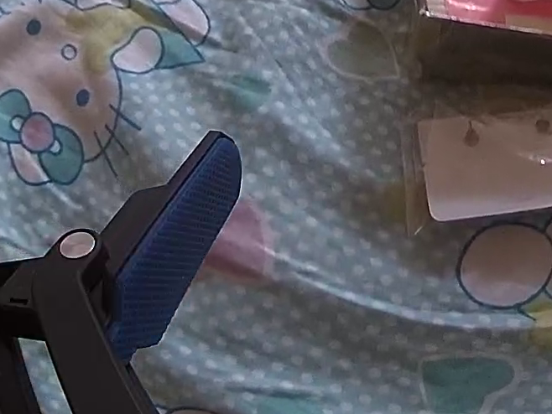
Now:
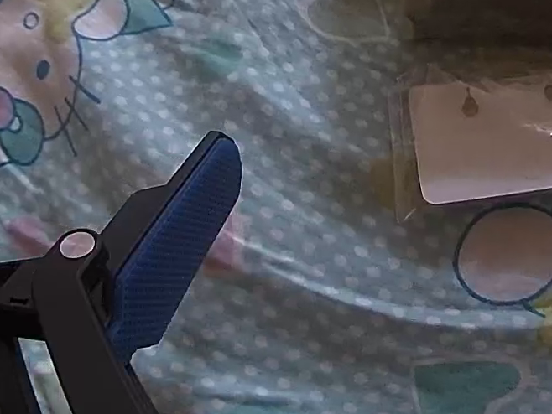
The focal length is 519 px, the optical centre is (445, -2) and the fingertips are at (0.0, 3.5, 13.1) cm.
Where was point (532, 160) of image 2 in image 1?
[525, 184]
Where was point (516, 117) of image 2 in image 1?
[511, 147]
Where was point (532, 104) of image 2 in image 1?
[525, 136]
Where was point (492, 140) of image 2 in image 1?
[491, 167]
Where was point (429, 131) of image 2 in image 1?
[436, 159]
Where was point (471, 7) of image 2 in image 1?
[473, 50]
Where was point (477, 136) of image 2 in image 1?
[477, 163]
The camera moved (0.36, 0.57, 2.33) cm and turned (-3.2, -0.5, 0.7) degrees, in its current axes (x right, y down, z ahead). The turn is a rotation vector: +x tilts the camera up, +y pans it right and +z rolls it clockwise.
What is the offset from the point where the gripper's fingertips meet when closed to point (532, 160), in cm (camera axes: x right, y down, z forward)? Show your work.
In image 1: (525, 184)
Lens distortion: small
With the camera's turn undone = (525, 184) rotated by (3.2, 0.5, -0.7) degrees = (530, 151)
Parallax in y = 151 − 160 = -9 px, too small to triangulate
Depth by eye ≈ 14.2 cm
Right of the camera ≈ 2.5 cm
Down from the camera ≈ 4.6 cm
Offset = (right, down, depth) − fingertips = (2.5, 4.6, 14.2) − (0.0, 3.5, 13.1) = (2.5, 1.1, 1.1) cm
If I closed now, would that point be between the fingertips? maybe
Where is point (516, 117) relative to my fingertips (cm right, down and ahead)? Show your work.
In image 1: (511, 147)
Lens distortion: small
With the camera's turn undone = (511, 147) rotated by (3.2, 0.5, -0.7) degrees = (516, 115)
Parallax in y = 115 − 117 = -2 px, too small to triangulate
Depth by eye ≈ 15.0 cm
Right of the camera = (x − centre x) × depth / focal length = (516 − 445) × 15.0 / 519 = 2.1 cm
Down from the camera = (y − centre y) × depth / focal length = (117 − (-2)) × 15.0 / 519 = 3.4 cm
Offset = (right, down, depth) − fingertips = (2.1, 3.4, 15.0) − (0.0, 3.5, 13.1) = (2.1, -0.1, 1.9) cm
If I closed now, would that point be between the fingertips? no
